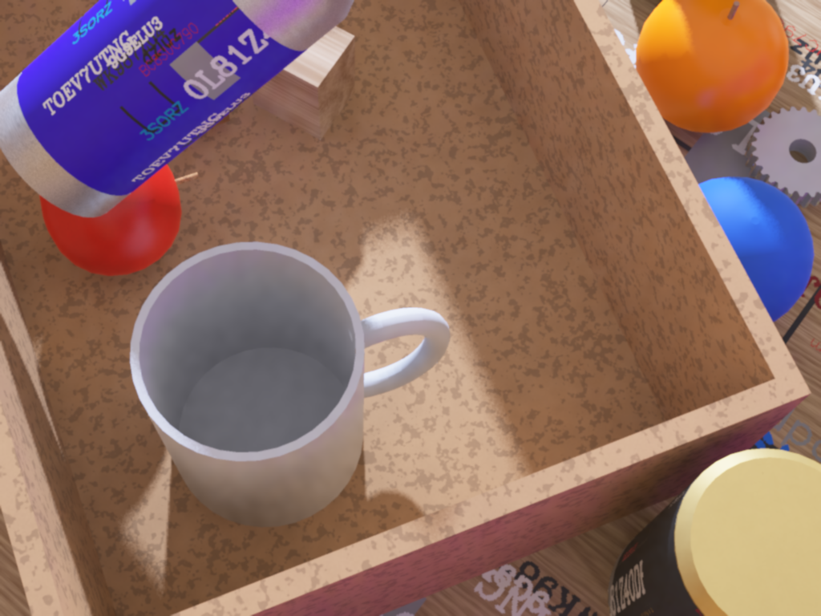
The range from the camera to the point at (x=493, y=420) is 0.526 m.
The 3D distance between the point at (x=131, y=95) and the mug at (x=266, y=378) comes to 0.149 m.
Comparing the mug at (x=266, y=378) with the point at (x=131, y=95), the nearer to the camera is the point at (x=131, y=95).
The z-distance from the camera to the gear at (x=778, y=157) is 0.570 m.
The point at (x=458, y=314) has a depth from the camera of 0.544 m.
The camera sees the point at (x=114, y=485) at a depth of 0.509 m.
